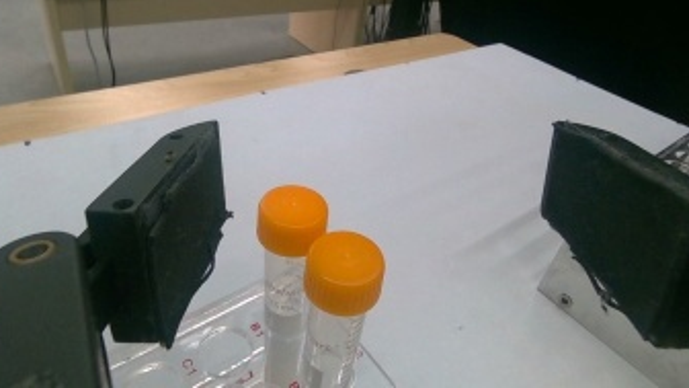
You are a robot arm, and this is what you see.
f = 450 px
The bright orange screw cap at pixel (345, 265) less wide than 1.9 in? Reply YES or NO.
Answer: YES
